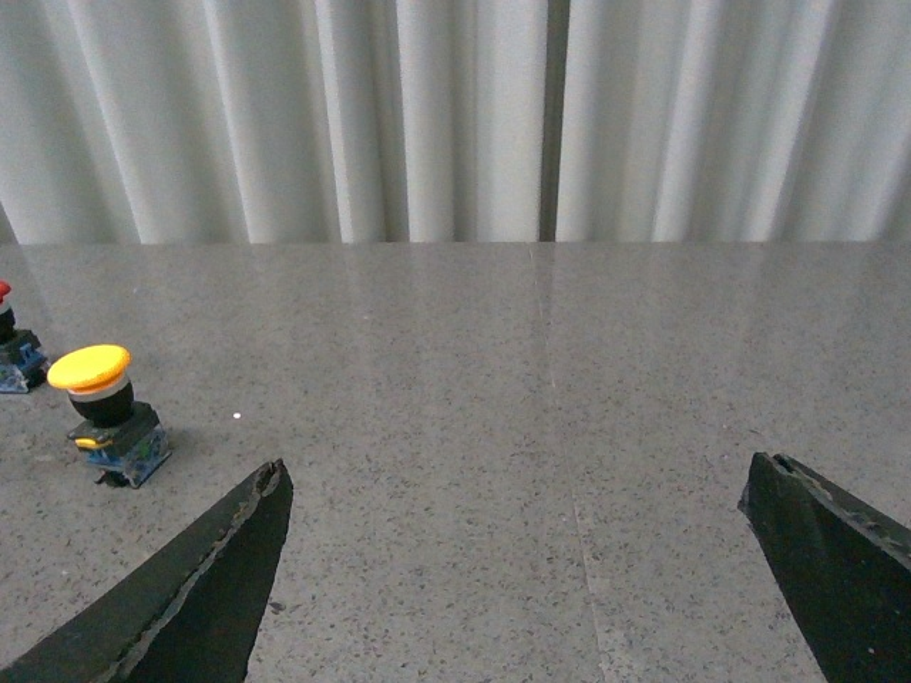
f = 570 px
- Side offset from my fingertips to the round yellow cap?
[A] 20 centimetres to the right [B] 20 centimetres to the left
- B
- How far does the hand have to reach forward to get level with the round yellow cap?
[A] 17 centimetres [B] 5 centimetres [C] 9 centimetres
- A
